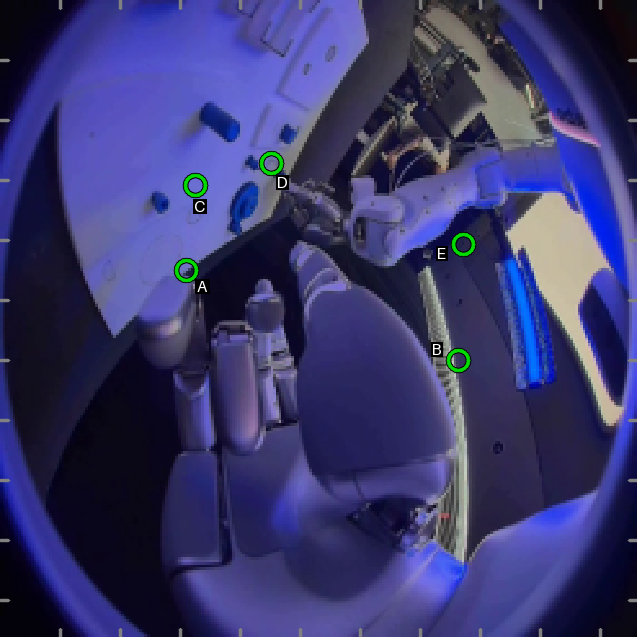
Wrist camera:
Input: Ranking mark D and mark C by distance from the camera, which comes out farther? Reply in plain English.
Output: That's mark D.
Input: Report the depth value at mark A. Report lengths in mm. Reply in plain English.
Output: Roughly 234 mm from the viewpoint.
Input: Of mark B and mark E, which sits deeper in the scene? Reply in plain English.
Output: Mark E, I'd say.
